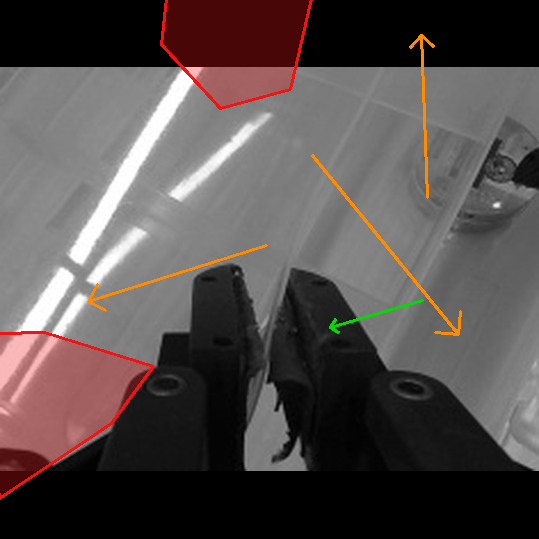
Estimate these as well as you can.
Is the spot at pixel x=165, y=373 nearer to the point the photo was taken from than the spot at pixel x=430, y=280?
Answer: yep
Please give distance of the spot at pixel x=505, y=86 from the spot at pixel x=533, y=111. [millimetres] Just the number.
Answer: 24
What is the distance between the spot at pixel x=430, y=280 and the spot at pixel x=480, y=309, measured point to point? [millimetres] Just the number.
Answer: 32
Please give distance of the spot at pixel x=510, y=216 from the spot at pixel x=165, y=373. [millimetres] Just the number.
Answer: 288
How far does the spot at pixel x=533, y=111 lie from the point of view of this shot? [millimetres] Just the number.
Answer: 342
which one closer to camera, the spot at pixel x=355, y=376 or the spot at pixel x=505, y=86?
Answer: spot at pixel x=355, y=376
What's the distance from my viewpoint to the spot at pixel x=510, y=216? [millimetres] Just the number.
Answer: 311
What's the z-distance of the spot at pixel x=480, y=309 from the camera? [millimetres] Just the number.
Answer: 294
